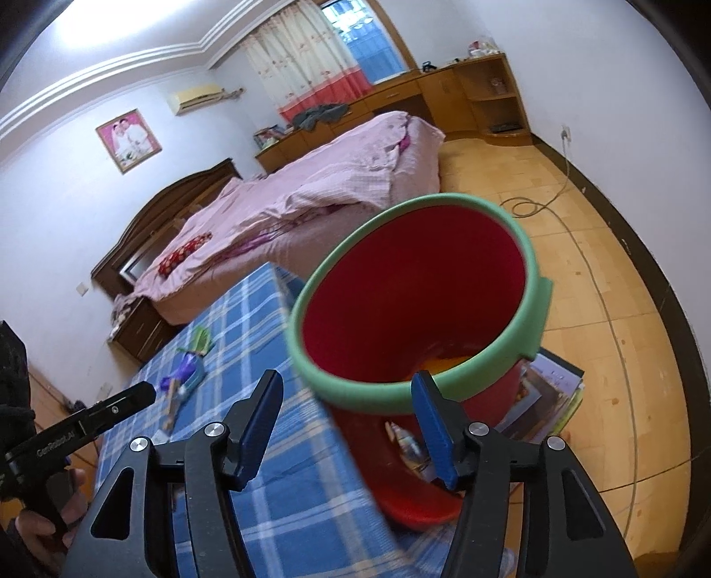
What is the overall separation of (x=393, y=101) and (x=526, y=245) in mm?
3006

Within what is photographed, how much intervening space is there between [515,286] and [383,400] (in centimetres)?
18.6

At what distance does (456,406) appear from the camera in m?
0.086

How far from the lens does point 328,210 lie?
83.9 centimetres

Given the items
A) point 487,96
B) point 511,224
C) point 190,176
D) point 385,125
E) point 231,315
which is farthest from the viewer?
point 190,176

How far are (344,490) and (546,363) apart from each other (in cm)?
37.1

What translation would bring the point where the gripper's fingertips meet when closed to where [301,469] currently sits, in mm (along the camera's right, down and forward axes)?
(-35, 84, 43)

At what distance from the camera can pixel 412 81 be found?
206.6 cm

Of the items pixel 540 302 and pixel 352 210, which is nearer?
pixel 540 302

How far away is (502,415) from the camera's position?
29.0 cm

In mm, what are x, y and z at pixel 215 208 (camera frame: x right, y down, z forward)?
(-1228, -885, 2213)

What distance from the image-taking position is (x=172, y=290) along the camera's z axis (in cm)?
142.2

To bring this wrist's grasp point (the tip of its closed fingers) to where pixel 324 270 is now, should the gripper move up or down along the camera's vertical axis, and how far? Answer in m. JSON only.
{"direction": "up", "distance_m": 0.077}

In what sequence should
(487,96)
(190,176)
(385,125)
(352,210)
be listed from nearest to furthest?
(352,210)
(385,125)
(487,96)
(190,176)

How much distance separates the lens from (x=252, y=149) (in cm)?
319.2

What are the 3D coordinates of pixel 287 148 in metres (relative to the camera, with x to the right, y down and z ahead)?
(-0.789, -1.988, 3.052)

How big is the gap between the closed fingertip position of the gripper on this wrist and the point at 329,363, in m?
0.159

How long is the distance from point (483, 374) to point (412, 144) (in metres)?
1.343

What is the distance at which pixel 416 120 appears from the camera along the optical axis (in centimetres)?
169.6

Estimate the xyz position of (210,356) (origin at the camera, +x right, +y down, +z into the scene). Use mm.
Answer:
(-203, 77, 362)

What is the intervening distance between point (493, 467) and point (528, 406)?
0.355 meters

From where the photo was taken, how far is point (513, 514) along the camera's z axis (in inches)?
12.54

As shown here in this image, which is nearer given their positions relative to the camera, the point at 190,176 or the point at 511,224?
the point at 511,224

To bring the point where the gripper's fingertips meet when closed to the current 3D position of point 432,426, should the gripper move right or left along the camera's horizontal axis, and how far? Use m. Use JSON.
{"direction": "right", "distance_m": 0.027}

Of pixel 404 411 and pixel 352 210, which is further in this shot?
pixel 352 210

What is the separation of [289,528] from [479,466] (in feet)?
0.515

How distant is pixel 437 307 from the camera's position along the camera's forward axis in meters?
0.381
